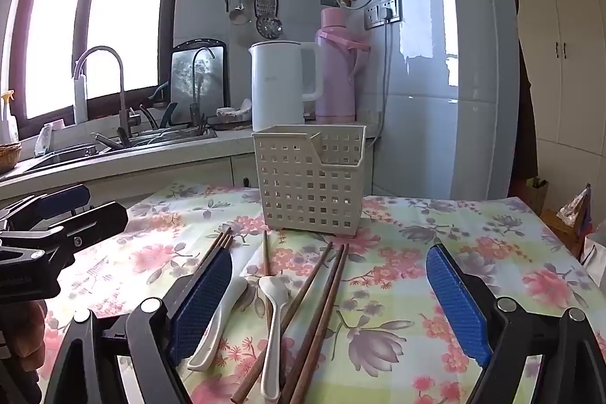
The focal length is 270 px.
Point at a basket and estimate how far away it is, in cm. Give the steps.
Position in the image: (313, 182)
Edge pixels: (259, 180), (363, 180)
Span in pixels = 363 - 259 = 104 px
Real span ~ 14.8 cm
Depth = focal length * real span / span in pixels = 270 * 14.8 / 104 = 38.4 cm
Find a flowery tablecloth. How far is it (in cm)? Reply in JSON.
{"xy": [416, 275], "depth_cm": 29.4}
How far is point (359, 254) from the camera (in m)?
0.344
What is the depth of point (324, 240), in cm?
37.5
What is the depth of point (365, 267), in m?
0.316
